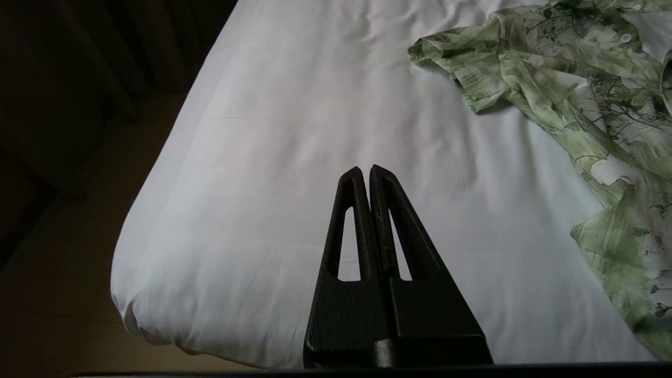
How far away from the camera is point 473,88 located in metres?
0.417

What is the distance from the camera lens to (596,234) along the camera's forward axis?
280mm

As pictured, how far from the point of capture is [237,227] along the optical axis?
28.2 cm

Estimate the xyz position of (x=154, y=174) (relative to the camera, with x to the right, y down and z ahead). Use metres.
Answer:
(-0.165, -0.019, 0.312)

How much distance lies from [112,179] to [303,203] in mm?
1021

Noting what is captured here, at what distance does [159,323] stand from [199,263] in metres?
0.054

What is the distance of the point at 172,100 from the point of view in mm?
1321

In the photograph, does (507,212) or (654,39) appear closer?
(507,212)

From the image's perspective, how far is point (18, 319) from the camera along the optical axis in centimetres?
81.2

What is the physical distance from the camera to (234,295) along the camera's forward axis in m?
0.257

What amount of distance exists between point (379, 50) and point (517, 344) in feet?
1.305

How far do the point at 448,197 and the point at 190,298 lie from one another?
0.793 ft

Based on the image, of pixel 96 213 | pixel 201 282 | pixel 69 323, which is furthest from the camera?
pixel 96 213

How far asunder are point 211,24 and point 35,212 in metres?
1.008

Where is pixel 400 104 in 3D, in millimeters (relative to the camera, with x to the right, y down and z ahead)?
(79, -108, 405)

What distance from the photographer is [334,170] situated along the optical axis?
0.330m

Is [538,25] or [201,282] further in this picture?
[538,25]

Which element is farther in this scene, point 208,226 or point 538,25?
point 538,25

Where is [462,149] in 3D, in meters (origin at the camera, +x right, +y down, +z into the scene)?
(0.140, -0.049, 0.369)

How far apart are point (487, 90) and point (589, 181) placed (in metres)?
0.160

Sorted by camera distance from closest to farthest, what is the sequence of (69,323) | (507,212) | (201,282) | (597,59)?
1. (201,282)
2. (507,212)
3. (597,59)
4. (69,323)

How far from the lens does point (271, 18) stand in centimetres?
49.5

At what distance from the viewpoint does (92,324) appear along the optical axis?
0.814m
